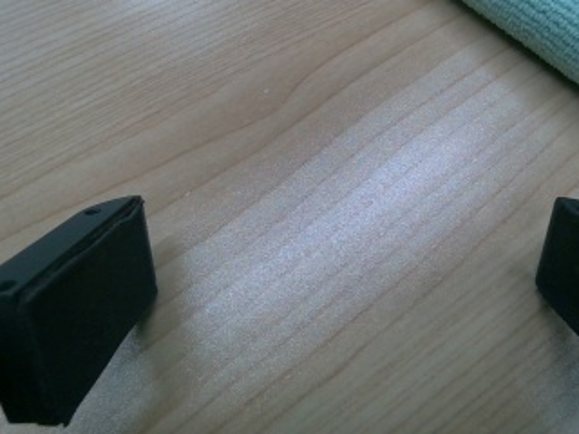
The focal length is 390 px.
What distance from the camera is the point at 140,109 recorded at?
12.0 cm

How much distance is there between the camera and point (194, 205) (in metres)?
0.11

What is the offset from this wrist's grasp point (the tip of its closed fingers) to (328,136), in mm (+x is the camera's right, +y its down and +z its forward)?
(-7, -25, 2)

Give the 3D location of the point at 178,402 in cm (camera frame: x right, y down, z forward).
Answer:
(-2.4, 4.1, 8.8)

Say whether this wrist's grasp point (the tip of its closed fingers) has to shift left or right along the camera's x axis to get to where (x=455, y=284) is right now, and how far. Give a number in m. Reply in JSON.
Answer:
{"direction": "right", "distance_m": 0.022}

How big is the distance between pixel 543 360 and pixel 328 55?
0.10 m

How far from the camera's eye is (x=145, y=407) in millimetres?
89

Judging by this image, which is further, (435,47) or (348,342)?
(435,47)

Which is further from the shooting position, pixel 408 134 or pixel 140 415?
pixel 408 134

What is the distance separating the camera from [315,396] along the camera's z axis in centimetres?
8.7

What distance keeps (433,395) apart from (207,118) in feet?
0.31

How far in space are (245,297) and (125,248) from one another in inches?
1.22

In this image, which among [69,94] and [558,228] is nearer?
[558,228]

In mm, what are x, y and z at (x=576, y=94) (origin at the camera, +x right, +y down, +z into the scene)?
(88, -38, 113)

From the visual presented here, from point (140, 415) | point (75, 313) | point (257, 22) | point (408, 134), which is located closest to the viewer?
point (75, 313)

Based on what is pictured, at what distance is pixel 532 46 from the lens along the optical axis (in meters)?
0.12

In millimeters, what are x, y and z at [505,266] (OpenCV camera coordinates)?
(55, 13, 95)

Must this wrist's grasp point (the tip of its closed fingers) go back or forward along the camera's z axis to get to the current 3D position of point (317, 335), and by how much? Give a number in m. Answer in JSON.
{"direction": "back", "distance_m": 0.019}

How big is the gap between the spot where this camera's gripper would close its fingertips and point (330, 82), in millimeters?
45

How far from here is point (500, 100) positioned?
0.11 m

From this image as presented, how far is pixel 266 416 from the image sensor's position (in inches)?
3.38

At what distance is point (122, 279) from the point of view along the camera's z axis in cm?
7.7

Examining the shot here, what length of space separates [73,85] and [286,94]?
0.215 feet

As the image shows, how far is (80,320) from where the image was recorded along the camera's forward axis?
0.219 ft

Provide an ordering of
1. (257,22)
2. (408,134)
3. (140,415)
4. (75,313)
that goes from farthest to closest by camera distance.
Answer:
(257,22)
(408,134)
(140,415)
(75,313)

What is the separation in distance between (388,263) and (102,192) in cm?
7.8

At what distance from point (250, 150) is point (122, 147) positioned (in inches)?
1.44
